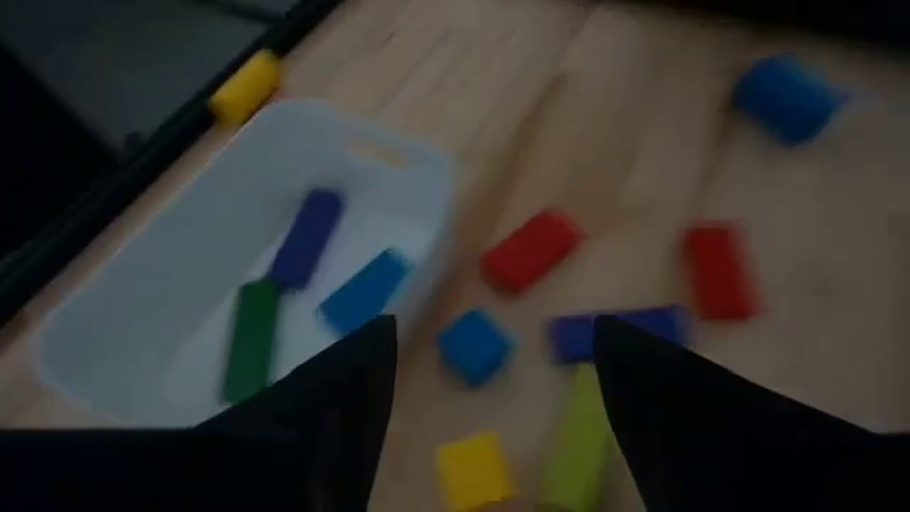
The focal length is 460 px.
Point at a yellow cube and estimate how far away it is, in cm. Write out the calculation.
Location: (472, 465)
Edge pixels: (441, 484), (506, 462)
Size in the image = √((506 - 441)² + (484 - 462)²) = 69 px
Real size ≈ 3.2 cm
Distance = focal length · real size / size in the image = 460 · 3.2 / 69 = 21.3 cm
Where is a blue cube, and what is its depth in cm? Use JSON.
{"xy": [472, 346], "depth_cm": 24.8}
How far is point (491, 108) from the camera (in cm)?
38.1
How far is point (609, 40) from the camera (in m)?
0.413
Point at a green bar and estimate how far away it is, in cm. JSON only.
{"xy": [253, 339], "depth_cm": 27.3}
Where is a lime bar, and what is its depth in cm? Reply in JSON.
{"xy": [576, 433], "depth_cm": 23.3}
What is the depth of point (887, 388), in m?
0.242
